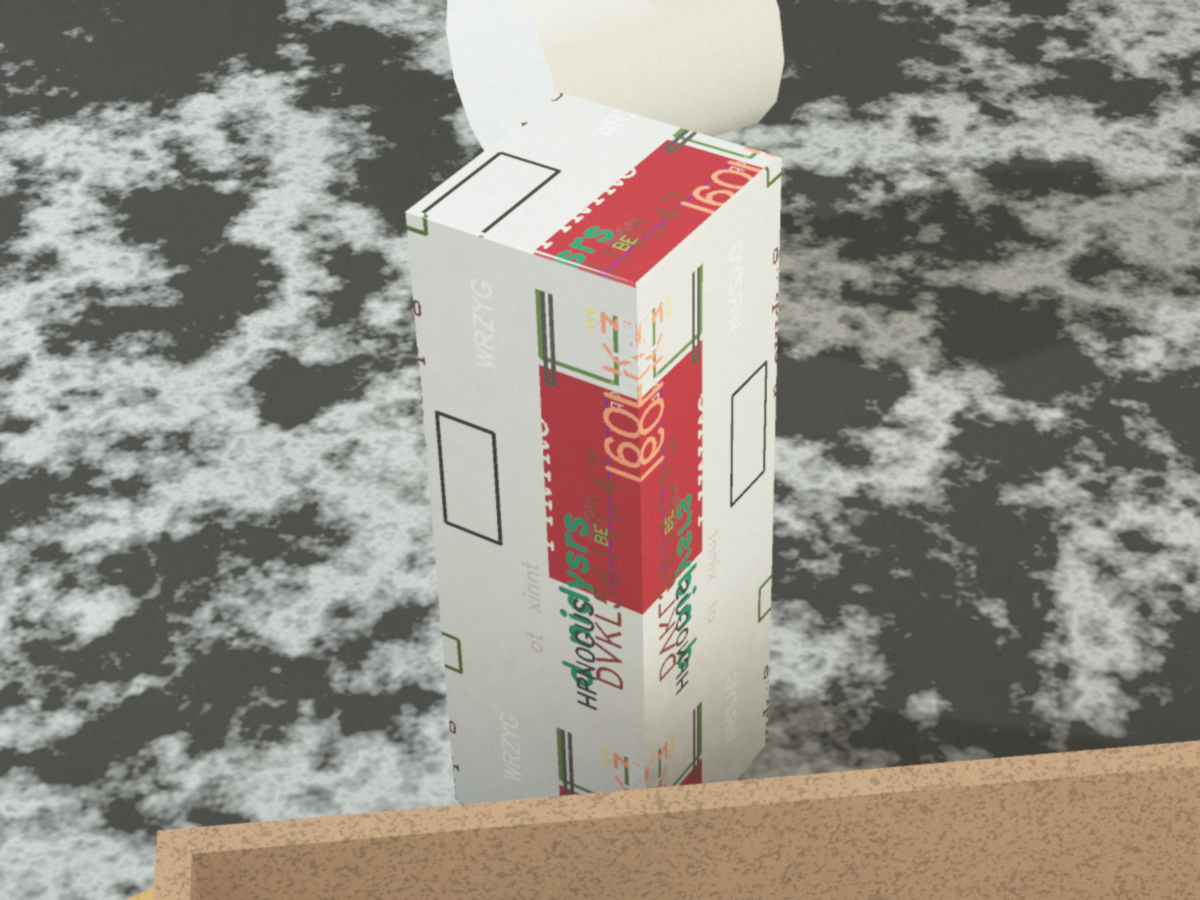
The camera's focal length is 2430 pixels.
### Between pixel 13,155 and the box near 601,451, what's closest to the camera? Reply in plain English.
Should be the box near 601,451.

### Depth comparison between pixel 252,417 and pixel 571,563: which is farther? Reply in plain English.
Pixel 252,417, it's more distant.

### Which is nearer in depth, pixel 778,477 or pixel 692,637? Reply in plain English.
Pixel 692,637 sits closer.

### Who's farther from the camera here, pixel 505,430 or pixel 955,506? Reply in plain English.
That's pixel 955,506.

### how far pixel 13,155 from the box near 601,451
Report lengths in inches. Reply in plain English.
Roughly 20.2 in.

